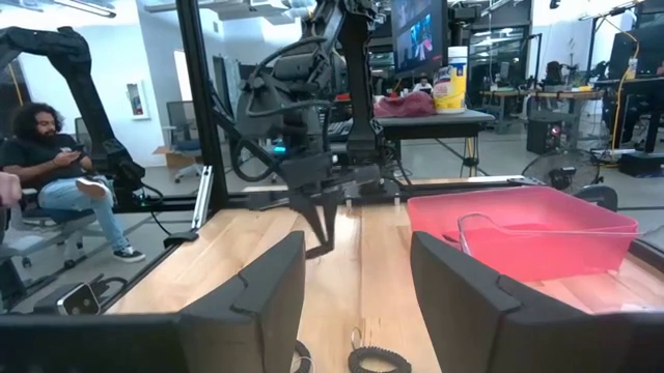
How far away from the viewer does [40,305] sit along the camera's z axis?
371 mm

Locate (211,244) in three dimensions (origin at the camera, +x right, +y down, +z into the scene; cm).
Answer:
(-21.8, 10.3, 61.5)

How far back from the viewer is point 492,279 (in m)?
0.072

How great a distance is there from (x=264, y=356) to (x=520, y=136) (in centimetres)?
578.1

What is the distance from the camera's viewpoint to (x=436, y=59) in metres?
1.001

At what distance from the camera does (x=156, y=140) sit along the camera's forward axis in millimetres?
4750

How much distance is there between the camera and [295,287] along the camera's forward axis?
0.084 meters

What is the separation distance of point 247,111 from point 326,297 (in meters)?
0.251

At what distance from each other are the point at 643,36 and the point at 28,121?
5564mm

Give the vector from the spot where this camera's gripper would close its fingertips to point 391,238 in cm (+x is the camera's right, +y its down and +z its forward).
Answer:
(9.7, 7.0, 47.4)

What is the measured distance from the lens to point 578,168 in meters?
2.679

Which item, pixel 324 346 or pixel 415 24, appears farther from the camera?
pixel 415 24

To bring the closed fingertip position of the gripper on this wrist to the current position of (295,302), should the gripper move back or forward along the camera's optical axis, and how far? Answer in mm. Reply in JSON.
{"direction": "back", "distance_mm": 24}

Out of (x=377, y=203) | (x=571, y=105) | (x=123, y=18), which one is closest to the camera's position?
(x=377, y=203)

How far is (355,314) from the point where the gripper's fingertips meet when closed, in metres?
0.314

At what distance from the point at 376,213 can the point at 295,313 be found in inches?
24.59

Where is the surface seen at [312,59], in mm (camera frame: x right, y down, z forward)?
(-22, -169, 441)

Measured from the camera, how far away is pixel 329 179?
17.10 inches

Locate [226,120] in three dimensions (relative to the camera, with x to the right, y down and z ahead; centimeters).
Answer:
(-23.0, -15.0, 74.7)

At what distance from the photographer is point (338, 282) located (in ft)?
1.515

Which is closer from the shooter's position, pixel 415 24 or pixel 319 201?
pixel 319 201

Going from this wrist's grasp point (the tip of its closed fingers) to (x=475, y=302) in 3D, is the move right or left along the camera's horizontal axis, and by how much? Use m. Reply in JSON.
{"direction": "right", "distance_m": 0.019}

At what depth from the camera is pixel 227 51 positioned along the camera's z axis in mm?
4996

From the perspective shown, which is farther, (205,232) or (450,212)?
(205,232)

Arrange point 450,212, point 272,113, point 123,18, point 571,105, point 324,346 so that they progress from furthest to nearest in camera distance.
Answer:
point 123,18 → point 571,105 → point 450,212 → point 272,113 → point 324,346

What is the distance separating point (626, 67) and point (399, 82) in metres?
3.625

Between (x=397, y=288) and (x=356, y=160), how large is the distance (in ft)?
1.108
